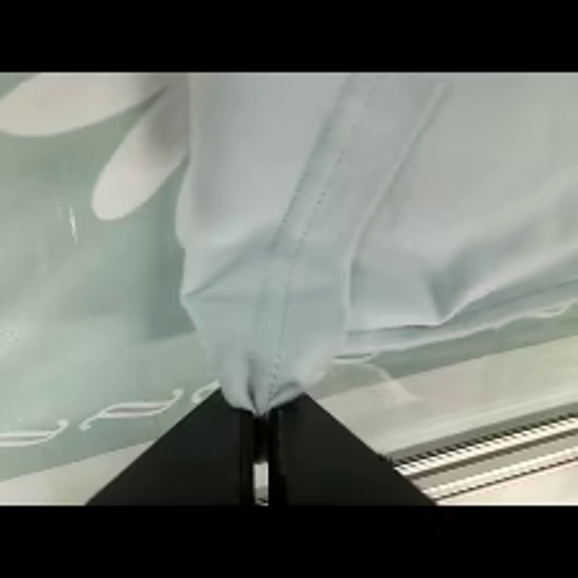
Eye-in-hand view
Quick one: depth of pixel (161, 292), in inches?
6.6 in.
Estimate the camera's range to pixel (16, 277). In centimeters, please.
15.2 cm.
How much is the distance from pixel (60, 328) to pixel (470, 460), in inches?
8.0 in.
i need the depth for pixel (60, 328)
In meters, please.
0.166 m.
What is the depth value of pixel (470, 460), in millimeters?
288 mm.
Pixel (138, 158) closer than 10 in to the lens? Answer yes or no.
Yes.
